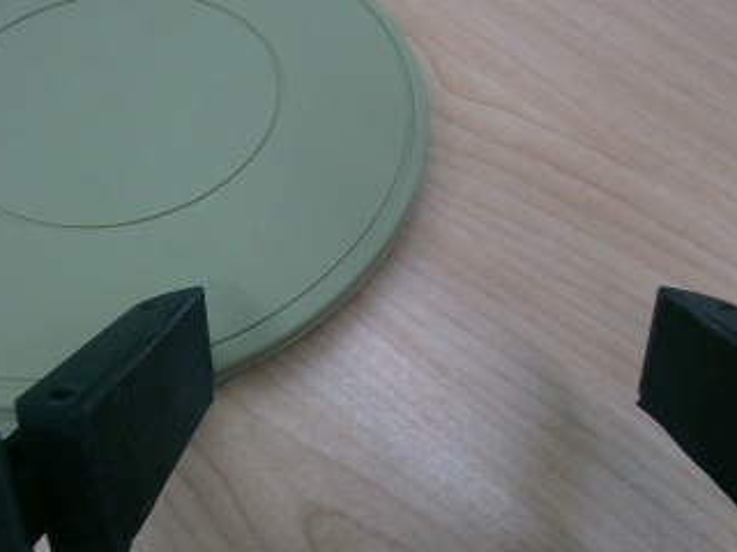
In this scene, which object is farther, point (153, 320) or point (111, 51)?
point (111, 51)

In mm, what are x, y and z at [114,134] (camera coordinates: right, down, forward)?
(-58, -32, 116)

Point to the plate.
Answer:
[127,148]

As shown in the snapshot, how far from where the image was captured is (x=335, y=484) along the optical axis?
106 millimetres

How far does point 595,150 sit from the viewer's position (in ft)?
0.496

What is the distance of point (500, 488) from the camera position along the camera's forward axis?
4.22 inches

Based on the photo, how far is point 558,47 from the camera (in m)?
0.172

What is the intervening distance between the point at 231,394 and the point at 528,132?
114mm

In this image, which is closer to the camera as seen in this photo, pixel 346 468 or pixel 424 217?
pixel 346 468

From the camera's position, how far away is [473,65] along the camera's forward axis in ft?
0.542

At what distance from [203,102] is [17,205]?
47 millimetres

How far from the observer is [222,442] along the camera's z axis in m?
0.109

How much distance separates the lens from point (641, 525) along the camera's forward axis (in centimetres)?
10.5

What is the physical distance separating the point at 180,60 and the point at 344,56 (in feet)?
0.141

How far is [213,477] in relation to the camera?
0.106m

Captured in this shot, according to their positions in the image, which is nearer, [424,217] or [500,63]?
[424,217]

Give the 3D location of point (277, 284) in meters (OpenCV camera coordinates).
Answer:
(-0.018, 0.002, 0.100)

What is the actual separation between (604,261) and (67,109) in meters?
0.140
